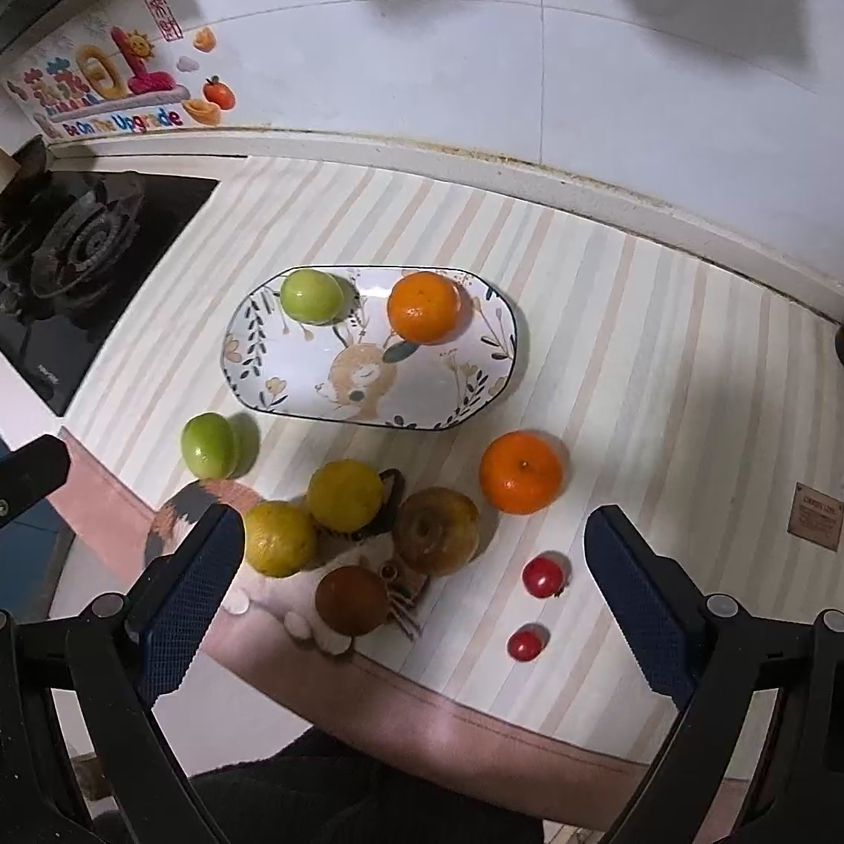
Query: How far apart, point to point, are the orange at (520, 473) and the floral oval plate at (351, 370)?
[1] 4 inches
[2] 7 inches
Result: 2
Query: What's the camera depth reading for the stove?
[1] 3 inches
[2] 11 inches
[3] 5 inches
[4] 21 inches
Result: 4
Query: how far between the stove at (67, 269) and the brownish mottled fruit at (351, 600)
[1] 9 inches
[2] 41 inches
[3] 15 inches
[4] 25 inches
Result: 4
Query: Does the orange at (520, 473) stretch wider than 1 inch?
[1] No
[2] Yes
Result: 2
